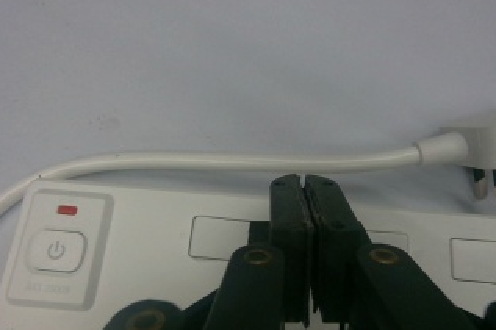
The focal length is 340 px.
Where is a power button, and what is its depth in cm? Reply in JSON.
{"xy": [57, 249], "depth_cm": 11.4}
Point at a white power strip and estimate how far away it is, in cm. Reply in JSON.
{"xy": [116, 246], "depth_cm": 11.6}
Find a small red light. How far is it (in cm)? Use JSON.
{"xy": [66, 210], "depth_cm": 11.7}
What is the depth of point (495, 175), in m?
0.13
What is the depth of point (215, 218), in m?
0.12
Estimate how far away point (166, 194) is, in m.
0.12
